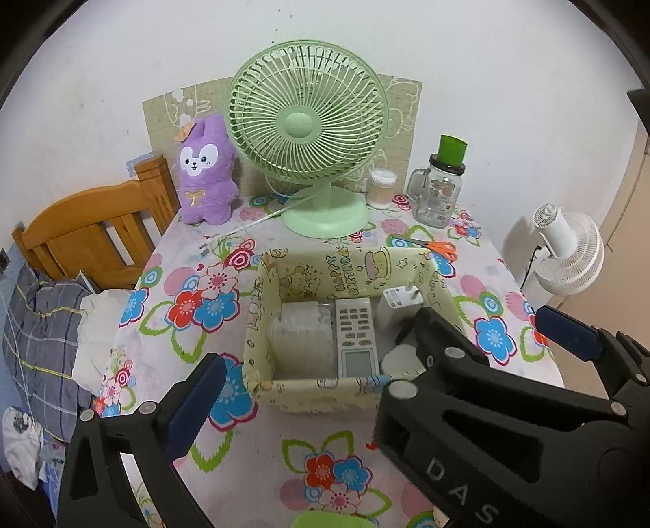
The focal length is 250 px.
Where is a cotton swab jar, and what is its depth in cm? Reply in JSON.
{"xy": [382, 188], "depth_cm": 47.5}
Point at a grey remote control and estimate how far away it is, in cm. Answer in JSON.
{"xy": [356, 337], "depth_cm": 28.0}
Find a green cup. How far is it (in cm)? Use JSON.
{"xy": [452, 151], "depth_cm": 35.8}
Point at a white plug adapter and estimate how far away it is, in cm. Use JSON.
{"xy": [400, 298], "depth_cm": 27.5}
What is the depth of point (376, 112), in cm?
24.9
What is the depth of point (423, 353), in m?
0.089
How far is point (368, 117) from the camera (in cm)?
25.0
